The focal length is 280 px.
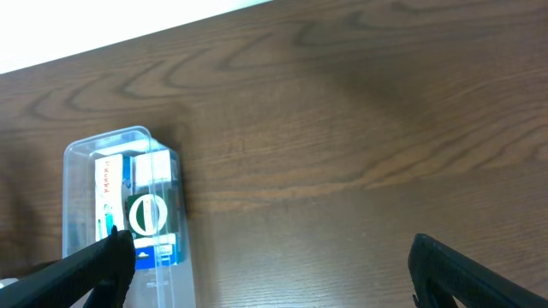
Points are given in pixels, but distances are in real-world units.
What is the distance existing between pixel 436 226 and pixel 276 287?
0.23m

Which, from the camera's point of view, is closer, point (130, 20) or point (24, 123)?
point (130, 20)

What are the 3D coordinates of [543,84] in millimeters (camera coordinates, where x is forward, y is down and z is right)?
(382, -95, 376)

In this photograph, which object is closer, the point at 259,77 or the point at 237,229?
the point at 237,229

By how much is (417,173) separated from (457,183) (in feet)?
0.17

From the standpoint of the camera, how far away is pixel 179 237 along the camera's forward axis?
40.4 centimetres

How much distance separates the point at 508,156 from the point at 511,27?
0.642 feet

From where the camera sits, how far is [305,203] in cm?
40.6

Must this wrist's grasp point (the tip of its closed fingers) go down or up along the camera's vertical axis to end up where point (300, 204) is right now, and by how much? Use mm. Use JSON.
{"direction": "down", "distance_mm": 41}

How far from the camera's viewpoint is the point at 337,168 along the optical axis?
0.41m

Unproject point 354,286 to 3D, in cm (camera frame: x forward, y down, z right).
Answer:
(37.2, 18.0, 11.2)

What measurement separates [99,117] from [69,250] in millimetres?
251

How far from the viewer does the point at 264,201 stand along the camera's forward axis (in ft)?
1.37

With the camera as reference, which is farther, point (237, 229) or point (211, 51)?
point (211, 51)

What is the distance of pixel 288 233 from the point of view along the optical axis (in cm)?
40.2

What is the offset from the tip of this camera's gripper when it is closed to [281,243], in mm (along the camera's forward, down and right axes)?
(306, 96, 14)

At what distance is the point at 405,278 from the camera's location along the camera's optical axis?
36.3 cm

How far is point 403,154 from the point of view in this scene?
39.6cm

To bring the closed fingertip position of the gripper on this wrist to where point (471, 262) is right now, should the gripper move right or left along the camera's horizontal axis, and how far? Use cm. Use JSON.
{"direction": "right", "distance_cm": 5.2}

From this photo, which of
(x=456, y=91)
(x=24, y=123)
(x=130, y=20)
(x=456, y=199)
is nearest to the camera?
(x=456, y=199)

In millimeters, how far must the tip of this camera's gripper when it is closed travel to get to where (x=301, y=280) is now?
326

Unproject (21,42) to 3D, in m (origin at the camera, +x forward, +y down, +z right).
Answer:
(0.493, -0.198, -0.447)

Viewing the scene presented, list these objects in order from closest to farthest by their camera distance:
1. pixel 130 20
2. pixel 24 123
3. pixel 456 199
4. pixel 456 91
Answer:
pixel 456 199 → pixel 456 91 → pixel 130 20 → pixel 24 123

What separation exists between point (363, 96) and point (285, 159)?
0.15 meters

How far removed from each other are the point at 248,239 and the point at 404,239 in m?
0.22

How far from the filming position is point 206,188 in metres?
0.44

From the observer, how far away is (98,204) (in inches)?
15.58
